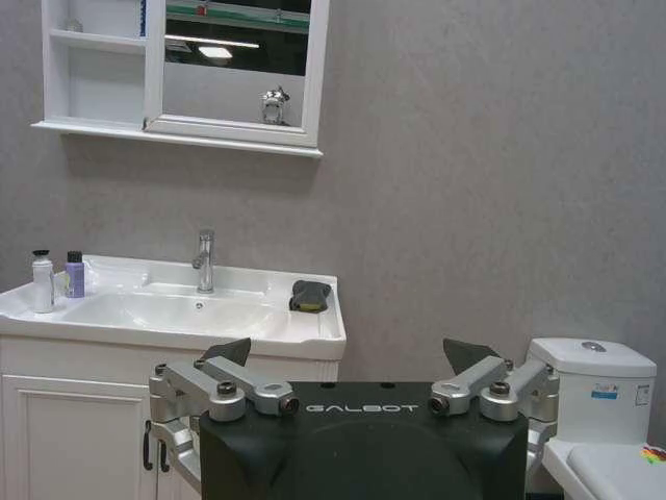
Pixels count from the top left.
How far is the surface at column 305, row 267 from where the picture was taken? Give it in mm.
1235

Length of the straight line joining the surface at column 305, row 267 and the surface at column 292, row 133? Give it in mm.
394

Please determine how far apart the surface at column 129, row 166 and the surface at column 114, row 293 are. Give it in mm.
368

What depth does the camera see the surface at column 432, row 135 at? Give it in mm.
1165

